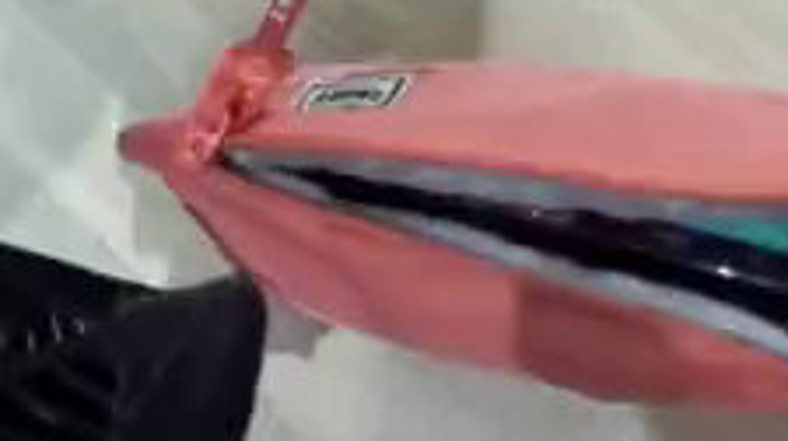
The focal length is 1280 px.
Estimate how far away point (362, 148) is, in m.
0.327
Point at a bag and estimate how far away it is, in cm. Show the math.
Location: (607, 232)
Edge pixels: (479, 361), (570, 71)
Span in pixels = √((570 - 479)² + (361 - 71)²) = 304 px
Real span ≈ 8.5 cm
Distance = focal length × real span / span in pixels = 1280 × 8.5 / 304 = 35.8 cm
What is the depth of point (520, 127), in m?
0.332
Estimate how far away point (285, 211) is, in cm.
33.9
